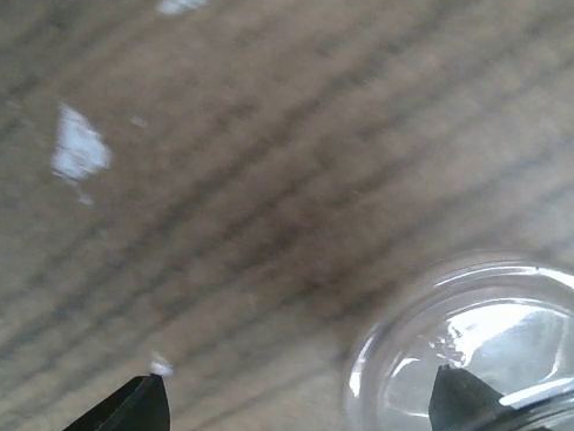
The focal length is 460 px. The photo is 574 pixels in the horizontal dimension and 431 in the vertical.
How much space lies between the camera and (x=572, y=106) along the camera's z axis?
9.9 cm

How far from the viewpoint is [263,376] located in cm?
12.0

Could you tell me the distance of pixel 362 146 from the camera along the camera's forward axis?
0.10m

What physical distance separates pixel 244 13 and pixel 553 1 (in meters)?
0.07

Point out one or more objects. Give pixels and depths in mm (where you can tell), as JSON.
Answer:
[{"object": "table", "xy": [272, 123], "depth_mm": 105}, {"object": "clear jar", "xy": [483, 336]}]

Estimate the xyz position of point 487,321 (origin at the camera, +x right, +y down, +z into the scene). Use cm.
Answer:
(5.0, 2.6, 11.1)

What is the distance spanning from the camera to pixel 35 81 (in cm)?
10.8

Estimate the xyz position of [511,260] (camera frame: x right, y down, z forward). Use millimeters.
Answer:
(54, 11, 108)

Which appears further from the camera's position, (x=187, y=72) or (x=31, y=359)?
(x=31, y=359)

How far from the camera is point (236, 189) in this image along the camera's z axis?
0.359ft

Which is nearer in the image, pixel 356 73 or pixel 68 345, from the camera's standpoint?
pixel 356 73

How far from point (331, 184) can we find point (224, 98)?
0.03 metres

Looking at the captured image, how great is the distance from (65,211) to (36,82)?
0.03 meters

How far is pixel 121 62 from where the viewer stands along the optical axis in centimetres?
10.5

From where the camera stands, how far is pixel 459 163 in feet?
0.34

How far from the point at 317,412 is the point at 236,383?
0.02 metres

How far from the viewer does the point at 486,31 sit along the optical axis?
0.10 meters
